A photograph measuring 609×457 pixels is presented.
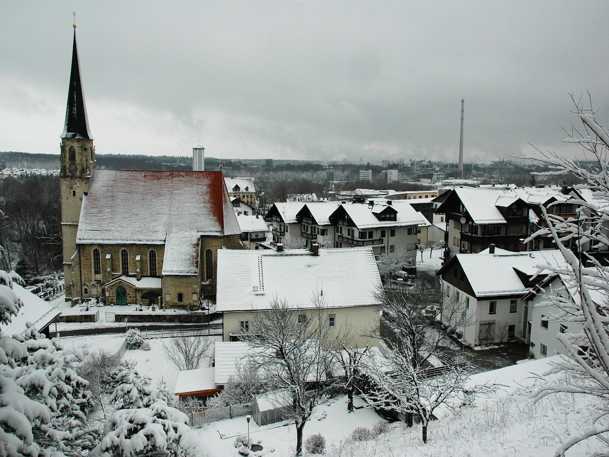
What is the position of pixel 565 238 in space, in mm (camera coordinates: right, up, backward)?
(3357, -130, -5492)

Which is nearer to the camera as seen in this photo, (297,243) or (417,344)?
(417,344)

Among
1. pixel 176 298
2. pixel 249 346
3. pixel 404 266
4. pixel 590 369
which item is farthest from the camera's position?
pixel 404 266

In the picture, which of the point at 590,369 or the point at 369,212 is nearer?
the point at 590,369

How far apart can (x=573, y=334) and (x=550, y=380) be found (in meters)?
12.4

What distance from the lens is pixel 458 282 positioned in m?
28.8

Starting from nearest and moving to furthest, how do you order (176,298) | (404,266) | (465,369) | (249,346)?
(465,369), (249,346), (176,298), (404,266)

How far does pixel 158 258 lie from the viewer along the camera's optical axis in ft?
124

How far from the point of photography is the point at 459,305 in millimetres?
23625

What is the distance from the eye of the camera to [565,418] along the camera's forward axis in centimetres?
1027

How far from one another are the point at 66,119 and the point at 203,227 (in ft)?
51.2

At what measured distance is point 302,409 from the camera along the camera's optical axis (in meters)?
15.1

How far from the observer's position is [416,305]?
58.7ft

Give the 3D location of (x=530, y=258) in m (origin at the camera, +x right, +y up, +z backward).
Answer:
(15.19, -1.99, -28.72)

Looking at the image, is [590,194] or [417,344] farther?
[590,194]

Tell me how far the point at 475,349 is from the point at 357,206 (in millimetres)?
24276

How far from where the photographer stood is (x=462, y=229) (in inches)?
1673

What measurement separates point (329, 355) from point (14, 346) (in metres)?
13.4

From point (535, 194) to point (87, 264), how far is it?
42830 mm

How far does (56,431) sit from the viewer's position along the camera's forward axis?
6160mm

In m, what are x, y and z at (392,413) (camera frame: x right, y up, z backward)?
(3.82, -7.96, -18.41)

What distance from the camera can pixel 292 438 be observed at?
663 inches

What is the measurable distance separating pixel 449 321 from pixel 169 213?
1028 inches
